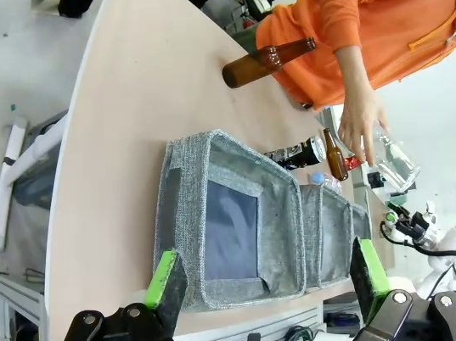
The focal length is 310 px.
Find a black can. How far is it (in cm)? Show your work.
Location: (310, 153)
Opposite edges: (293, 146), (300, 167)
Apparent span = sqrt((300 - 293)^2 + (167 - 146)^2) = 22 px
Real span ≈ 4.4 cm
Distance from the camera = focal length * real span / apparent span = 310 * 4.4 / 22 = 62.0 cm
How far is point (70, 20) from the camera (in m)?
1.285
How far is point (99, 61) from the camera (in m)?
0.382
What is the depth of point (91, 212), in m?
0.334
